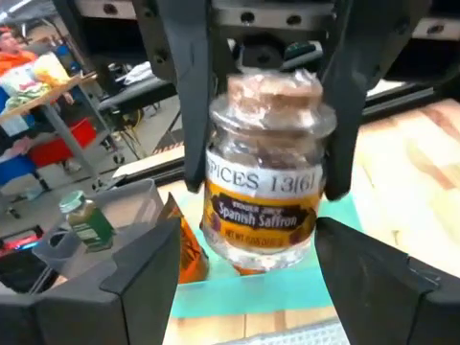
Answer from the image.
Query: Am I, at my fingertips, closer than 3 inches to the jar seen at <272, 118>?
Result: Yes
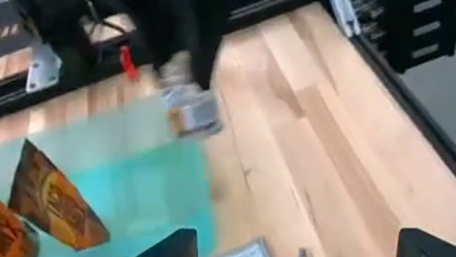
Query: Am I, at my fingertips, closer than 30 inches to the teal tray seen at <134, 169>?
Result: Yes
